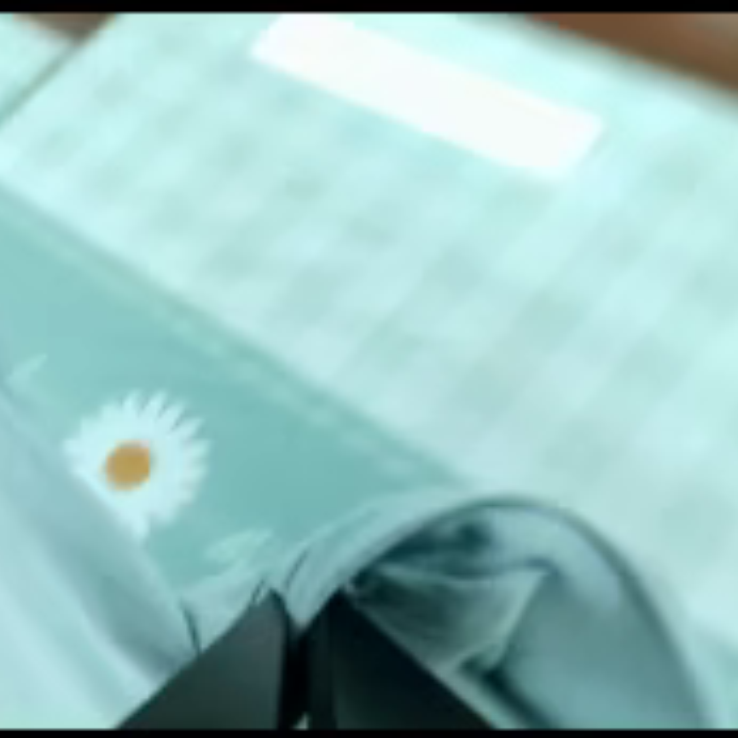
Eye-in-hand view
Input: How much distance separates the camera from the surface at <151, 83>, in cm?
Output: 88.8 cm
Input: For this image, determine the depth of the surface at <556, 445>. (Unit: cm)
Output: 64.8 cm
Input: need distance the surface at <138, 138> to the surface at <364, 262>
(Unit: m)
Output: 0.258 m
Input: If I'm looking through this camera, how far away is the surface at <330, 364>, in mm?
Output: 706 mm
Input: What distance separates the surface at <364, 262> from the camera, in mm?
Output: 745 mm
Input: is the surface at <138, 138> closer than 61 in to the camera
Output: yep
